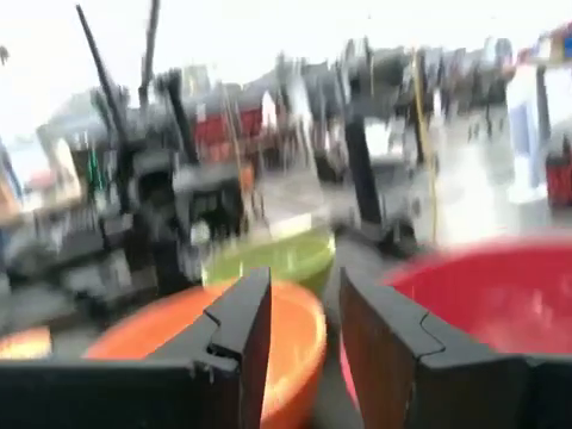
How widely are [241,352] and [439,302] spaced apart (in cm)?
28.1

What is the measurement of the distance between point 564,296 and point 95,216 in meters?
0.539

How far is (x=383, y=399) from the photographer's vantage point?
0.244 feet

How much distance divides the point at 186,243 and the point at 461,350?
1.823 ft

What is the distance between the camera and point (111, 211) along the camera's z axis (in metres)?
0.542

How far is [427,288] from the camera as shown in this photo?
308 mm

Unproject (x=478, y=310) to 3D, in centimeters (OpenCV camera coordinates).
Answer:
(14.5, 7.3, 30.1)

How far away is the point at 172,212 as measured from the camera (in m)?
0.561

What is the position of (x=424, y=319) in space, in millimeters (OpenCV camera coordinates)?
(26, 20, 73)

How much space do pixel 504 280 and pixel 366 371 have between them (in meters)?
0.261

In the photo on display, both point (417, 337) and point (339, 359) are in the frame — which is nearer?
point (417, 337)

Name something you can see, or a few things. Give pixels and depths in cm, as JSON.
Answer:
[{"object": "red bowl", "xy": [522, 298], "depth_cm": 29.0}]

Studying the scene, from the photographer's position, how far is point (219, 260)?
23.01 inches

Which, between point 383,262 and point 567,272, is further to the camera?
point 383,262

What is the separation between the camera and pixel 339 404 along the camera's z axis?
294mm

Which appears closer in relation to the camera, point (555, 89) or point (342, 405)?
point (342, 405)

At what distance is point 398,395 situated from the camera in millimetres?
68

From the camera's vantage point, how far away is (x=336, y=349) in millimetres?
367
